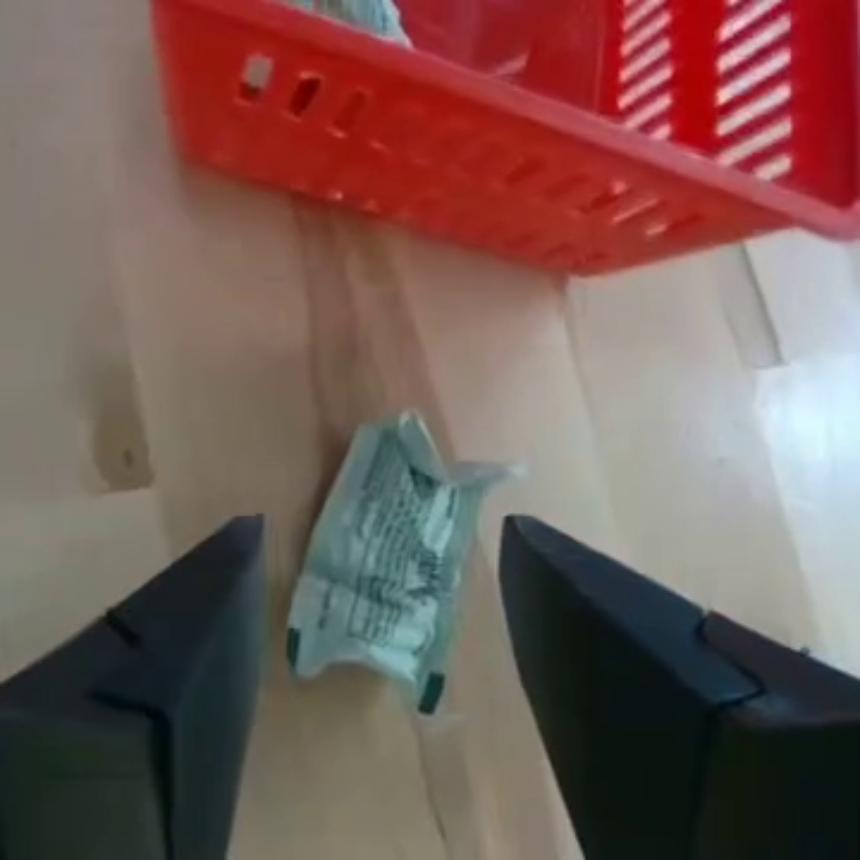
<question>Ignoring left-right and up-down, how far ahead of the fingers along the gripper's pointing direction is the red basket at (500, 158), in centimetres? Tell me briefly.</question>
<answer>2.4 centimeters or so.</answer>
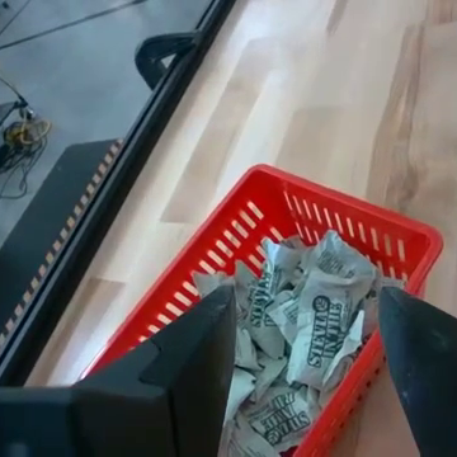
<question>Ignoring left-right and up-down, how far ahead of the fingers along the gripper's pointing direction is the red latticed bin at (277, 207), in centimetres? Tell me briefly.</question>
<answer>13.0 centimeters or so.</answer>
